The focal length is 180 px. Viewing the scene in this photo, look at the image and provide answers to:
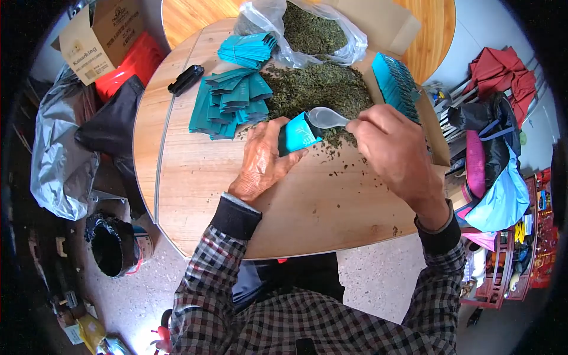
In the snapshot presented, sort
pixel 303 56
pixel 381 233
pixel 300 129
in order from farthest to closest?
1. pixel 381 233
2. pixel 303 56
3. pixel 300 129

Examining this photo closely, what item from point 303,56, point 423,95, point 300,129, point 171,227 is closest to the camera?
point 300,129

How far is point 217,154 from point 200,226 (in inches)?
6.16

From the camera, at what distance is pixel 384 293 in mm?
1125

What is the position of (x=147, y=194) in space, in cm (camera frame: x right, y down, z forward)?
(-35.0, 2.5, 35.8)

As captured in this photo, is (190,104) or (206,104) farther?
(190,104)

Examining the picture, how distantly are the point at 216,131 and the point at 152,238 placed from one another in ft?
3.43

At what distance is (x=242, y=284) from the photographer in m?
0.43

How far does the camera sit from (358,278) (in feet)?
3.68

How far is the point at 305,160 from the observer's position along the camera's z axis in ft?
1.32

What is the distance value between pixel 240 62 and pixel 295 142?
315 mm

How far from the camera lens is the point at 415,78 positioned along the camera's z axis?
2.456 feet

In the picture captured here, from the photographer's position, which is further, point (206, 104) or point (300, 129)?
point (206, 104)

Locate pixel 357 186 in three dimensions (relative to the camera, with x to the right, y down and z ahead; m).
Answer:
(0.170, 0.006, 0.416)

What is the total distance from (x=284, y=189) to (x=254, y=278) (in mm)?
262

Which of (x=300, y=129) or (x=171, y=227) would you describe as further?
(x=171, y=227)

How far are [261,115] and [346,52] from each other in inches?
14.87

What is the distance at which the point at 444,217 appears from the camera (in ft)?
0.60

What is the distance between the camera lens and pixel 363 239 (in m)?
0.40

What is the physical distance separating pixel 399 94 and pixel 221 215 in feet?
1.58

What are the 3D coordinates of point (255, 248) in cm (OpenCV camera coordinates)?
(-6.4, 13.1, 35.2)

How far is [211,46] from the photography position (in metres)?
0.43

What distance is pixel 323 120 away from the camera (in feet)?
0.89
